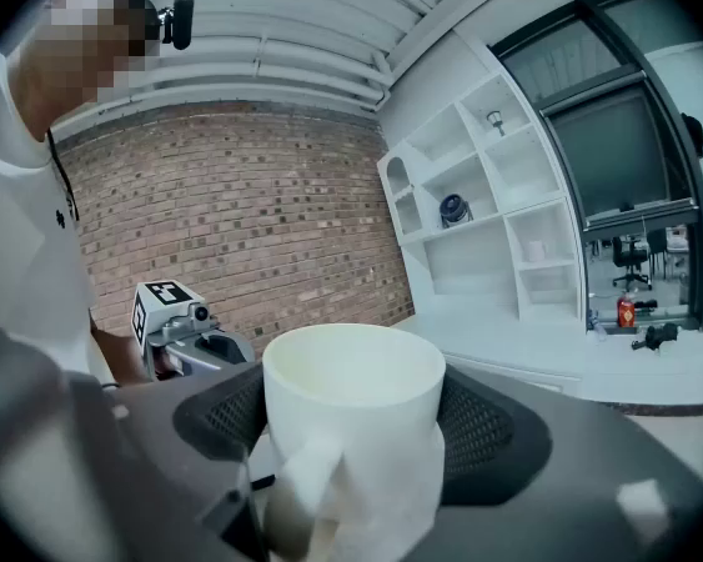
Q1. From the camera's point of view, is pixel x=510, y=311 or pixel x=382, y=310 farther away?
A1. pixel x=382, y=310

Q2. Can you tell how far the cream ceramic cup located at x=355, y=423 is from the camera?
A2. 0.053 m

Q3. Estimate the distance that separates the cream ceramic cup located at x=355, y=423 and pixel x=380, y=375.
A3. 0.056 m

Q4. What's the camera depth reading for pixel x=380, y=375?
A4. 0.106 m

